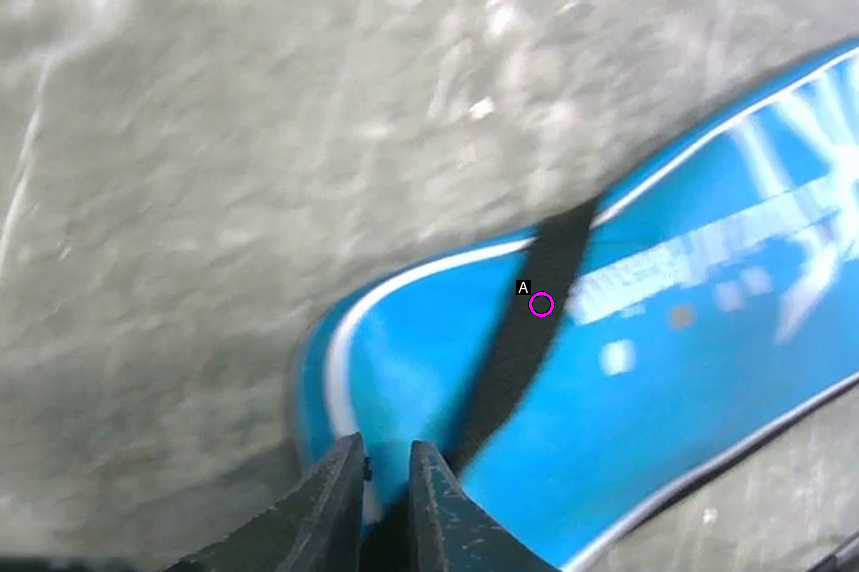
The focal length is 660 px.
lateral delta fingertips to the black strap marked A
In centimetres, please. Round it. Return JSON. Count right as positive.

{"right_cm": 4}

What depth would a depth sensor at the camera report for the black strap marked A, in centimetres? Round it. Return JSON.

{"result_cm": 19}

